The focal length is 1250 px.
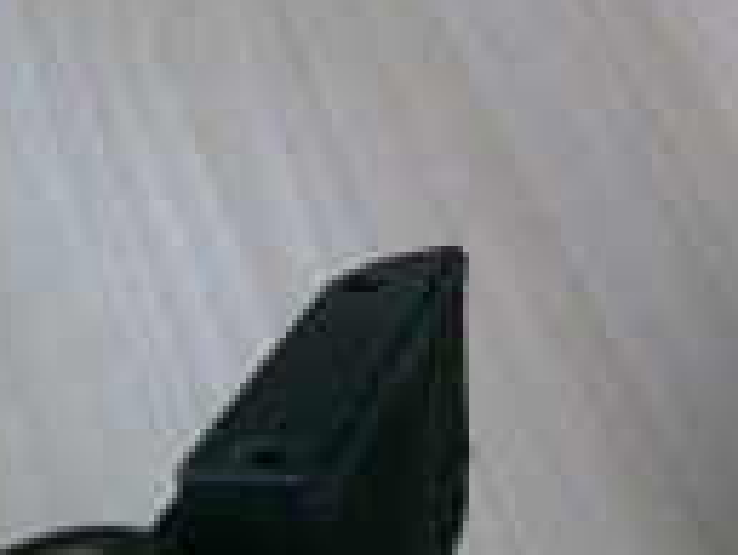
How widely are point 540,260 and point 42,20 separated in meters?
0.088

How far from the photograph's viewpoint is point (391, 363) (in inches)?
3.42

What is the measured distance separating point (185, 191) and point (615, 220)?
62mm

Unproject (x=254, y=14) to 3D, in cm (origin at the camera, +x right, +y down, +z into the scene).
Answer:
(-1.6, -3.9, 19.3)

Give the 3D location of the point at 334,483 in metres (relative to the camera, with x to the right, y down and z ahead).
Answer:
(-0.002, 0.012, 0.074)

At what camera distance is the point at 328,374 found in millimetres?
85

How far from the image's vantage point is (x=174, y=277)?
185mm

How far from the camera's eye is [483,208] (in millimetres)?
173

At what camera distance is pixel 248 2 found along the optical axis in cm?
19.3

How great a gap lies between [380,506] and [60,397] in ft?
0.368

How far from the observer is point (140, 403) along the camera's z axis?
0.596ft

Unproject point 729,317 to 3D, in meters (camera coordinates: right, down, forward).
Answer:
(0.047, 0.005, 0.157)

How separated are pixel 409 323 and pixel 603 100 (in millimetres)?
89

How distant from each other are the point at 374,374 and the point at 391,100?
102 mm

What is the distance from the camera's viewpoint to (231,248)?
0.184 m

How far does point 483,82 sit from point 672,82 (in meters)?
0.027

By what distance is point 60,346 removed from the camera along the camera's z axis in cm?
18.8

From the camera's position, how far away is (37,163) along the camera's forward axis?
197 mm
